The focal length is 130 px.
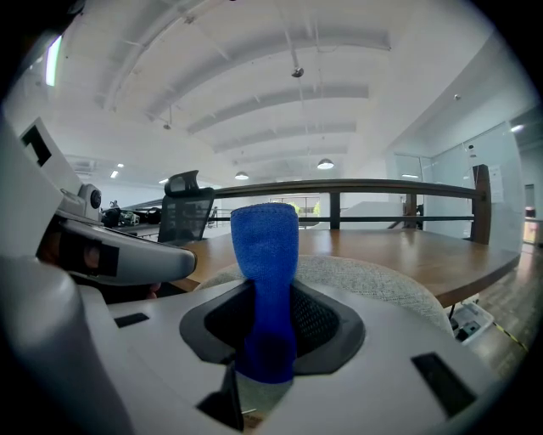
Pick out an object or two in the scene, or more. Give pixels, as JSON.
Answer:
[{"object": "ceiling", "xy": [279, 76]}]

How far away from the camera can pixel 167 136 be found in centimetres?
298.8

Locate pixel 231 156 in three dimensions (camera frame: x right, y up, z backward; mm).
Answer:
(-1781, 2570, -5143)

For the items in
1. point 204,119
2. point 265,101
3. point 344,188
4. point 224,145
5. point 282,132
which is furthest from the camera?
point 224,145

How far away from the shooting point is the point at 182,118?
107.48 inches

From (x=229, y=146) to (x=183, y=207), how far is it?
4693 mm

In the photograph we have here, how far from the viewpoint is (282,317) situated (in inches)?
3.46

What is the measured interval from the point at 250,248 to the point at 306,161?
5.949 m

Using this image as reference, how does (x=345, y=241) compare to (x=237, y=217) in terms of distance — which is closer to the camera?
(x=237, y=217)

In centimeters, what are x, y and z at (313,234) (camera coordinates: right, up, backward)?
(19.0, -8.3, -57.5)

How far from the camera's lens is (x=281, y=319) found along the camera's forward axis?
8.8cm

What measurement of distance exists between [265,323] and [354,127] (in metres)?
5.021

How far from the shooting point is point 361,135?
3.051 metres

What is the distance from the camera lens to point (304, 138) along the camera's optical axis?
4.002 meters

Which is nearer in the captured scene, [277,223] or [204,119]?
[277,223]

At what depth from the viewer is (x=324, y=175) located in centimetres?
593.6

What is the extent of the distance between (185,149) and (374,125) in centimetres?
577.4

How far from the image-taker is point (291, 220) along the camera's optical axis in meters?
0.097
